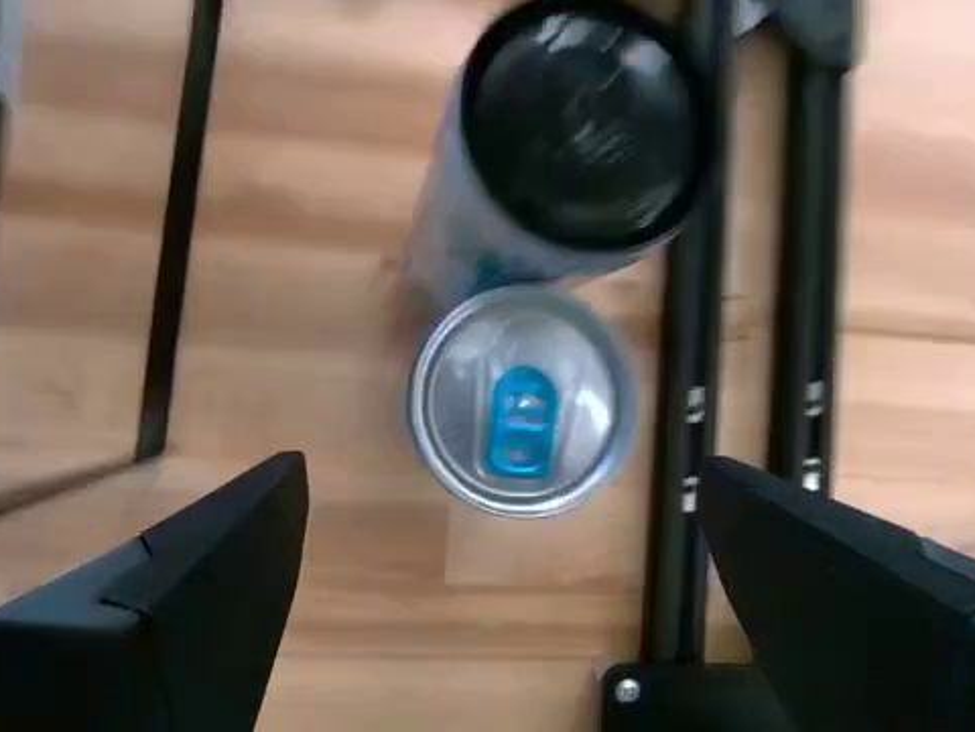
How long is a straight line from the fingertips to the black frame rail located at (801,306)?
24.0 cm
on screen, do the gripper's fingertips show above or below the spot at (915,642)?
above
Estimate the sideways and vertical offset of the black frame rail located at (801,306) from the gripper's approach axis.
14.4 cm right, 2.3 cm down
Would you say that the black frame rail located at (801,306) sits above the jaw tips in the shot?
yes
